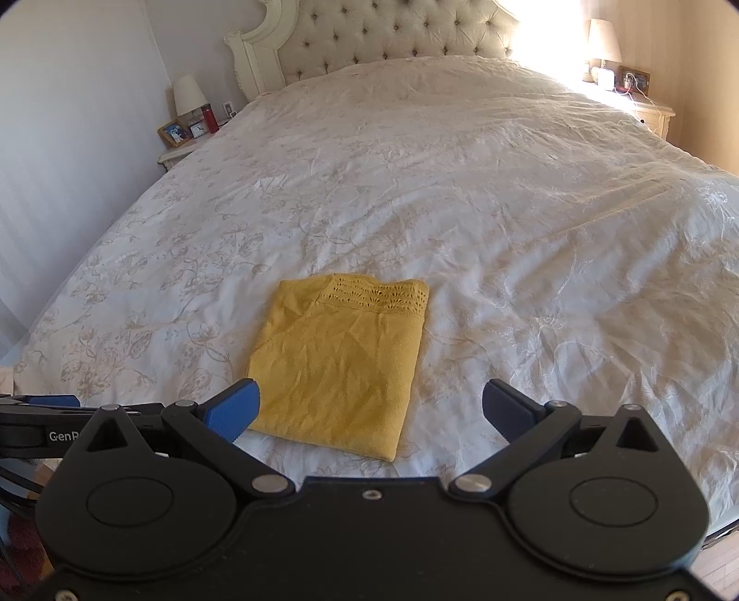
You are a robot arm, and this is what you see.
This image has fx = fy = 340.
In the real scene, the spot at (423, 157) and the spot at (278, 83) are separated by 141.2 centimetres, point to point.
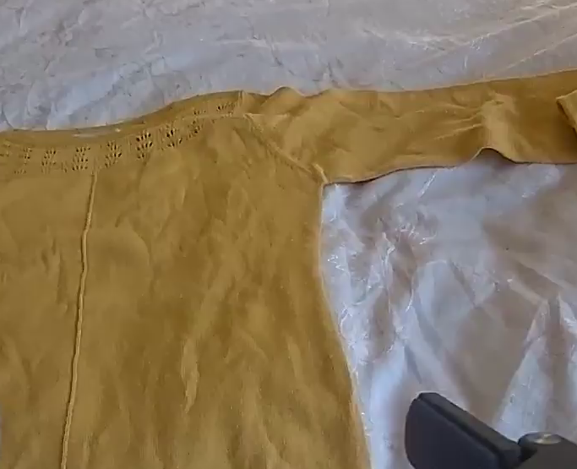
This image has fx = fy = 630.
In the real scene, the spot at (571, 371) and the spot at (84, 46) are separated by 69.8 centimetres, point to point.
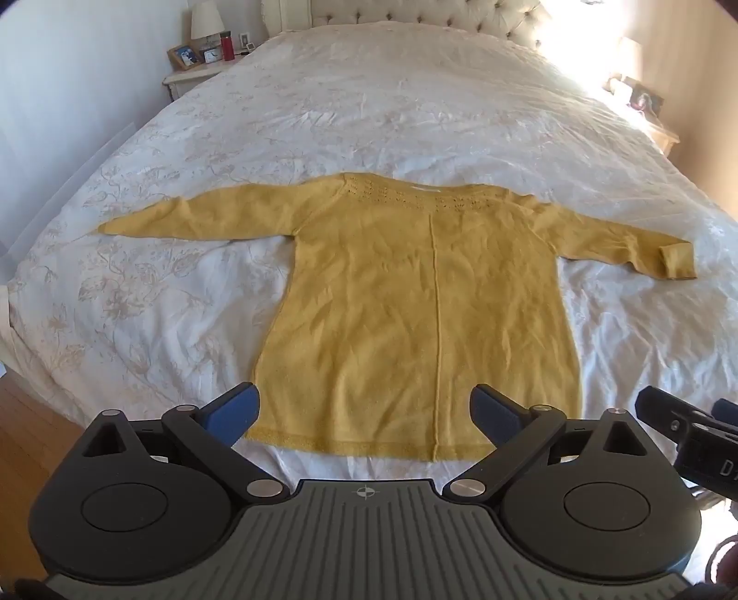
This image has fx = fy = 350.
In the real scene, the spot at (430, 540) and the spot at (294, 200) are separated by 57.5 centimetres, point to point.
